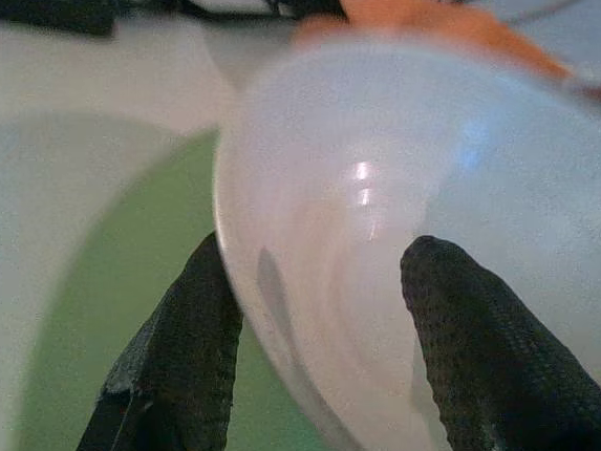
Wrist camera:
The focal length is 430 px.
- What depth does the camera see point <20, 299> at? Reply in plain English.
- Estimated at 4.9 inches.
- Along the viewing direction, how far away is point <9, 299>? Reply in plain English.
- Roughly 4.8 inches.
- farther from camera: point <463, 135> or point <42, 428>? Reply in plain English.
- Point <463, 135> lies farther out.
